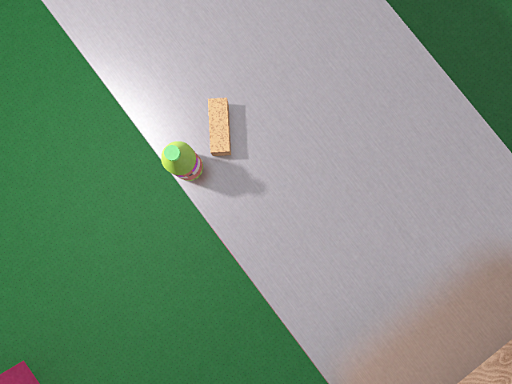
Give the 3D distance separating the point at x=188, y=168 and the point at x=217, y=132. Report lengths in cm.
13.8

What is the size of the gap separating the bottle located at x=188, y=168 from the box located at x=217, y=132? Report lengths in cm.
2.8

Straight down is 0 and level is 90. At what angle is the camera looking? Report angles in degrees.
5

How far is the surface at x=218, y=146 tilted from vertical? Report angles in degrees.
90

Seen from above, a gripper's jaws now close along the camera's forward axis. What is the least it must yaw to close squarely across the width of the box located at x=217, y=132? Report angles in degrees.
87

